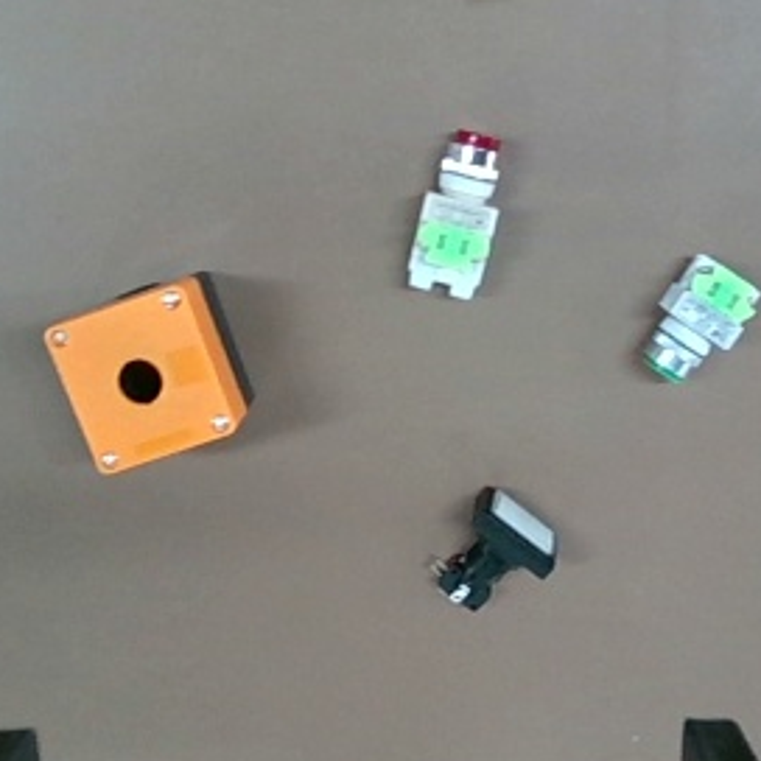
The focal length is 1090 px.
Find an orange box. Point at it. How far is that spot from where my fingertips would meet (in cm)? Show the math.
Where the fingertips would meet: at (368, 749), depth: about 16.4 cm
Orange box: at (152, 370), depth: about 53.2 cm
Forward = object depth - fingertip depth = 53.2 - 16.4 = 36.8 cm
Right of the fingertips: about -12.9 cm
Down from the fingertips: about -4.7 cm
Straight-line distance = sqrt(forward^2 + right^2 + down^2) = sqrt(36.8^2 + (-12.9)^2 + (-4.7)^2) = 39.3 cm
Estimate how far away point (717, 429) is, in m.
0.593
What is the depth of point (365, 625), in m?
0.613
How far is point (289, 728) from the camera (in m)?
0.625
